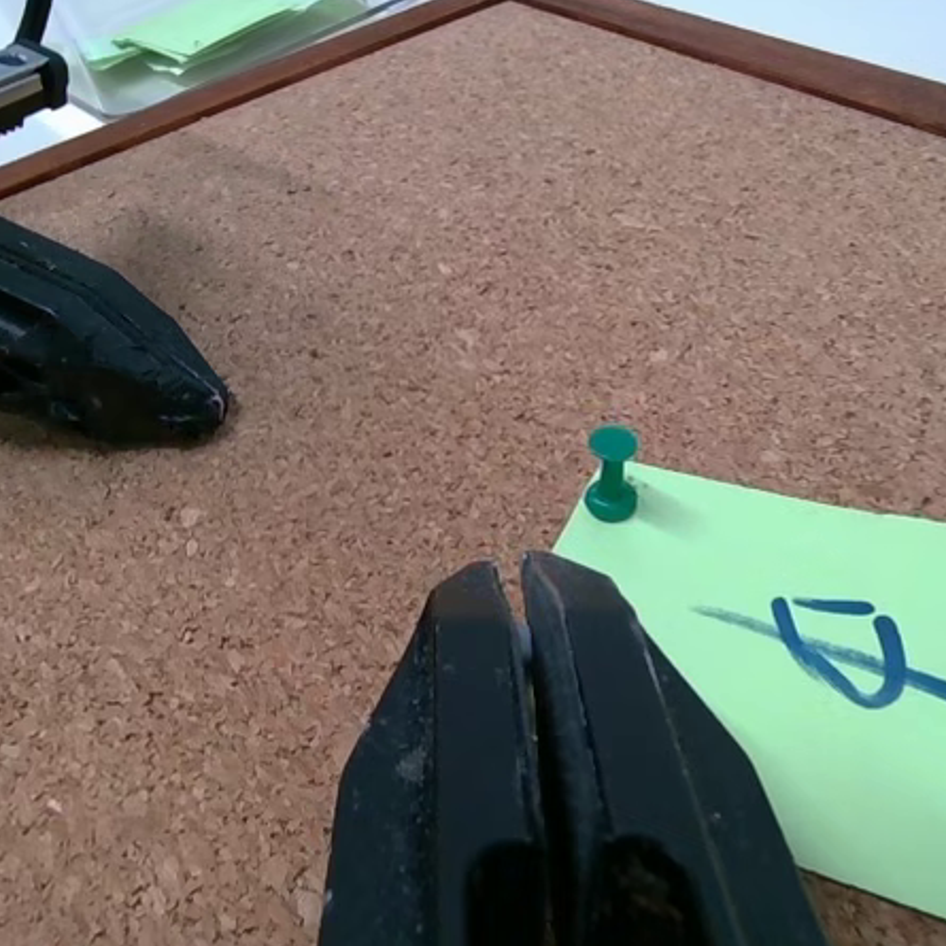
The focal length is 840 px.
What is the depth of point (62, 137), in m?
0.286
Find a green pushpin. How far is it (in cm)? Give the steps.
Position in the image: (613, 473)
Edge pixels: (610, 522), (613, 426)
Span in the image = √((613 - 610)² + (522 - 426)²) = 96 px
True span ≈ 1.4 cm
Depth = focal length · true span / span in the image = 840 · 1.4 / 96 = 12.2 cm
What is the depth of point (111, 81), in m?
0.306
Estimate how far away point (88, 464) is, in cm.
15.1
